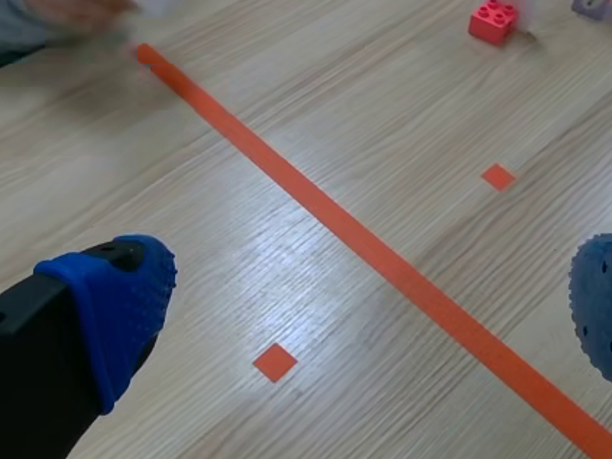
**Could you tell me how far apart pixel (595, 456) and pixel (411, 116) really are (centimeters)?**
27.9

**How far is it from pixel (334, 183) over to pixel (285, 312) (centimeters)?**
11.2

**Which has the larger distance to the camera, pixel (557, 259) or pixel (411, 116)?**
pixel (411, 116)

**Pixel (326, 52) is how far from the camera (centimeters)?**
51.5

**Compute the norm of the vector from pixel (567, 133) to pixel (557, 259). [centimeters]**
11.9

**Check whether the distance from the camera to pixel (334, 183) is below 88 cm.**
Yep.

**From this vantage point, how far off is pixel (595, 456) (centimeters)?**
30.9

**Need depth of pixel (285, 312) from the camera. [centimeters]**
37.5

